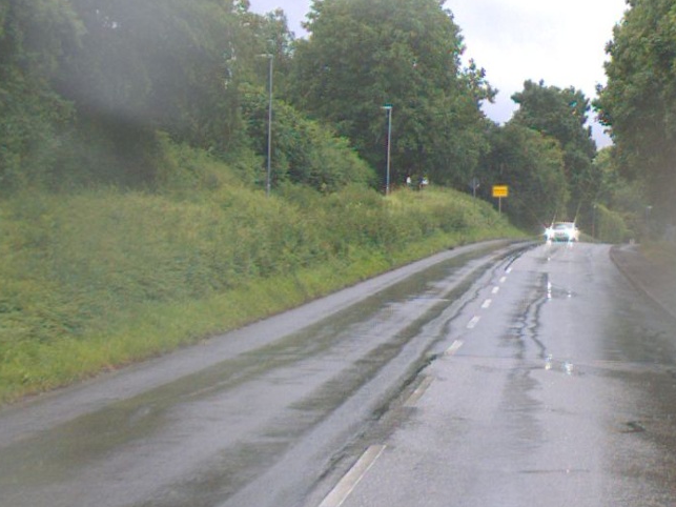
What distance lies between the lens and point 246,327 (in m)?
26.6

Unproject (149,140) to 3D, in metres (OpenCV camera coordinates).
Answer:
(-6.35, -3.67, 59.66)

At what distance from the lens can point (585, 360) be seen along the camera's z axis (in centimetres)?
2160

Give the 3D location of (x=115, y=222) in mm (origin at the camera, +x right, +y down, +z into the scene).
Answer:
(-3830, -517, 30512)

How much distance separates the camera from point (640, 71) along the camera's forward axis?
54281 millimetres

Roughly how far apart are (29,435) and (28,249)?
1109 centimetres

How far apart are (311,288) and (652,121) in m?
21.9

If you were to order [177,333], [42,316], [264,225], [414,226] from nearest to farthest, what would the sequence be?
[42,316] < [177,333] < [264,225] < [414,226]

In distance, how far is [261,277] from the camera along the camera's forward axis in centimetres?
3365

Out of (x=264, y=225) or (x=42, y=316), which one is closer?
(x=42, y=316)

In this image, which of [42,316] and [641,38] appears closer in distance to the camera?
[42,316]

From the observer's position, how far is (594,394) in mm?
17476

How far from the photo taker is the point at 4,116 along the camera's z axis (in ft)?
132

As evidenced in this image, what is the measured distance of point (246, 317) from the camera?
27227 mm

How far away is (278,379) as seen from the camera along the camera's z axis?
18349 mm

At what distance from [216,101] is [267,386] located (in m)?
34.9

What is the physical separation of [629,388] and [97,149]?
34.0m

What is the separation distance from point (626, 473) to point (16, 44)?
2982 cm

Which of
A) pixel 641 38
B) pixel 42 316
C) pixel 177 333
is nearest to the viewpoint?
pixel 42 316

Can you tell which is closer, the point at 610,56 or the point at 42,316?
the point at 42,316

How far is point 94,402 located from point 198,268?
13062 millimetres

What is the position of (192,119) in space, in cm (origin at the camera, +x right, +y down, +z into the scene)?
(-474, -425, 5780)

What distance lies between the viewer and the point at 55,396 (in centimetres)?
1694
